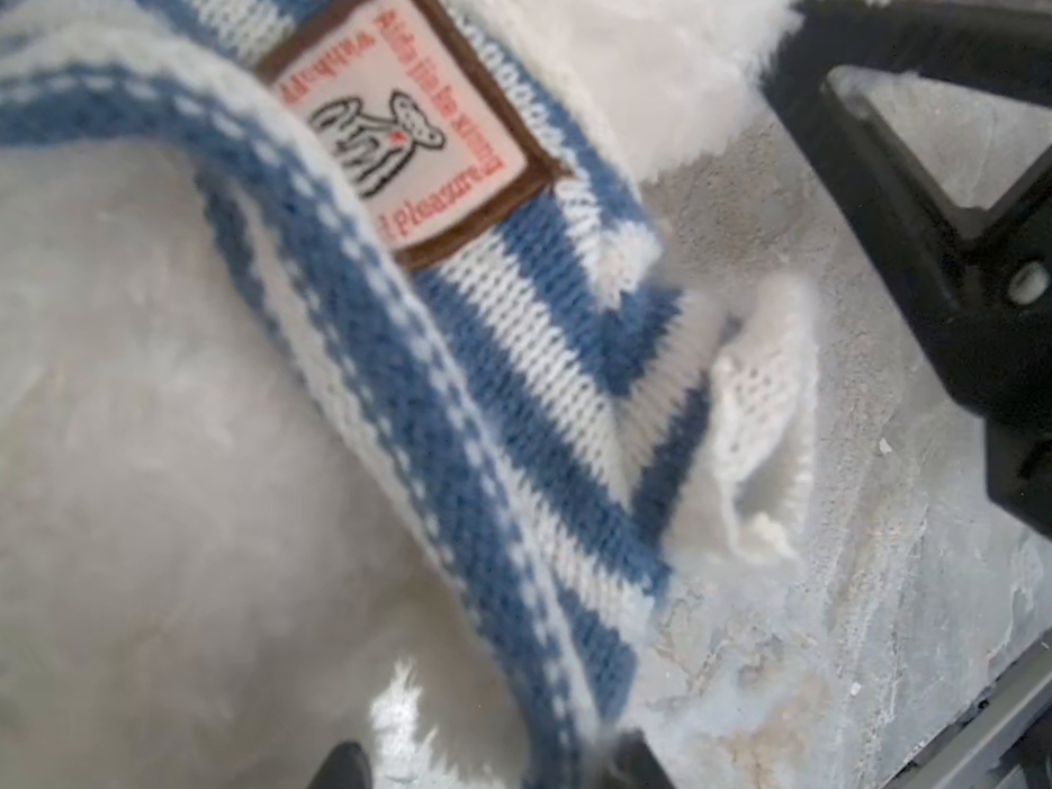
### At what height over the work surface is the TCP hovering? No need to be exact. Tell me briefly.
The fingertips are 94mm off the work surface.

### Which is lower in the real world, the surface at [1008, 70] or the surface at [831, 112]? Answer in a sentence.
Of the surface at [1008, 70] and the surface at [831, 112], the surface at [831, 112] is lower.

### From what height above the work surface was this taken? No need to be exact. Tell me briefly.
The lens's height over the work surface is 182mm.

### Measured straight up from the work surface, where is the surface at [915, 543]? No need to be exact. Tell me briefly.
The surface at [915, 543] is 0mm above the work surface.

